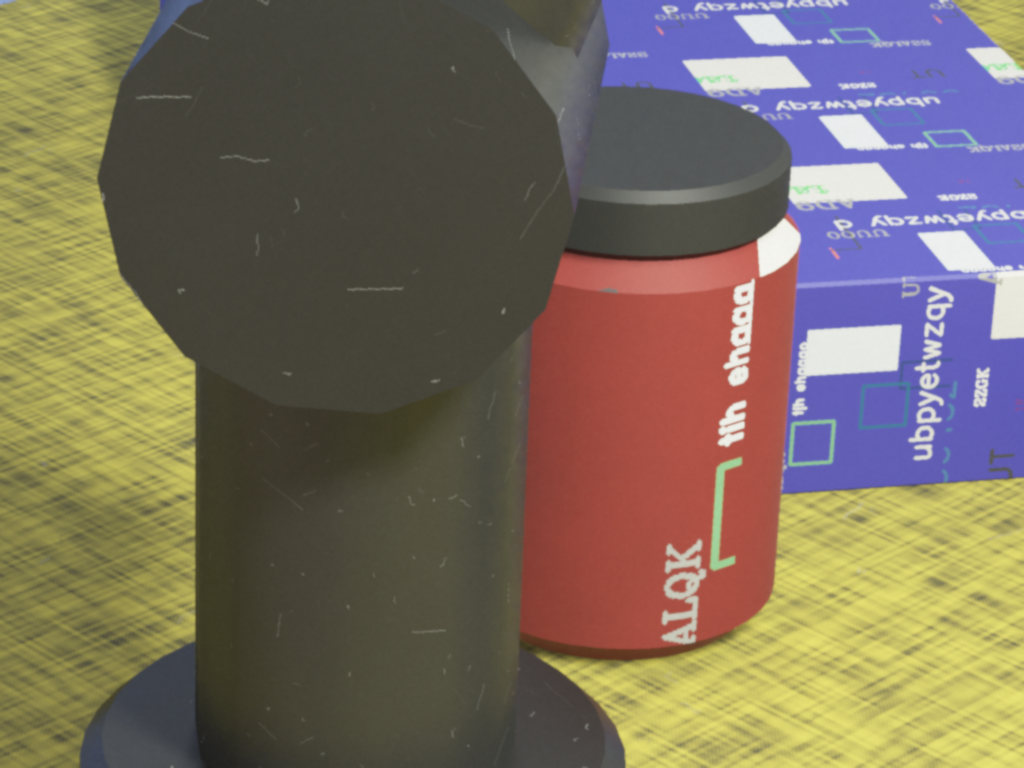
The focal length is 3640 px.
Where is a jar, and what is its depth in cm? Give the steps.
Position in the image: (662, 384)
Edges: (638, 659), (680, 91)
Size in pixels = sqrt((680 - 638)**2 + (659 - 91)**2) = 570 px
True size ~ 11.9 cm
Depth = focal length * true size / size in pixels = 3640 * 11.9 / 570 = 76.0 cm
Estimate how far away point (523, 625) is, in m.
0.758
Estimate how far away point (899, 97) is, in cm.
92.8
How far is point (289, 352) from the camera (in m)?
0.586
